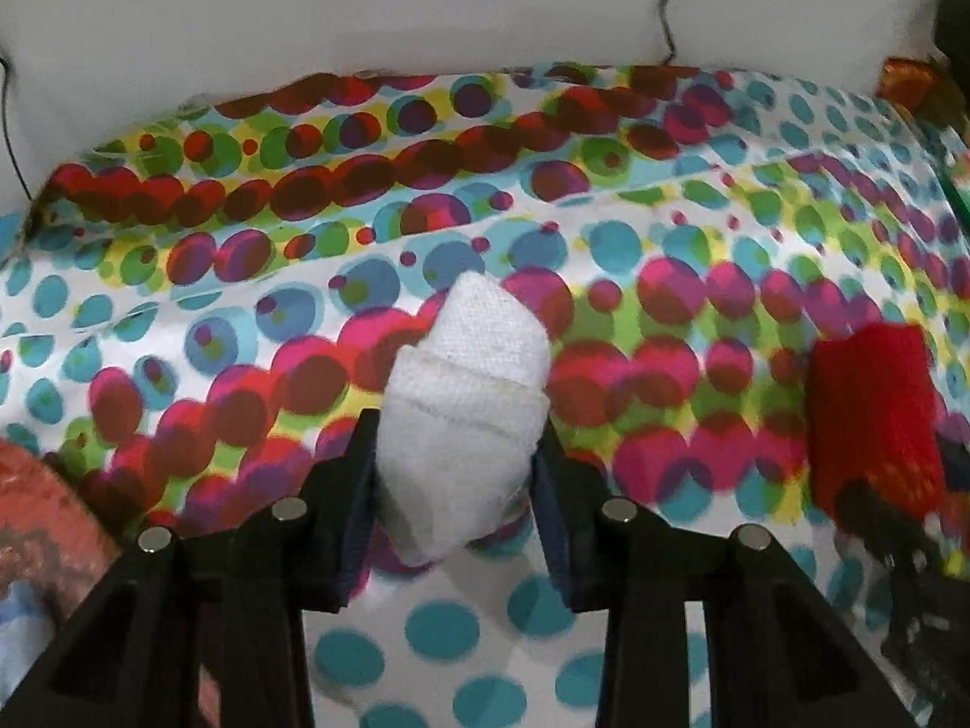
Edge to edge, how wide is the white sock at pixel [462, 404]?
3.5 centimetres
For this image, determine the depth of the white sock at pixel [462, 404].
9.5 centimetres
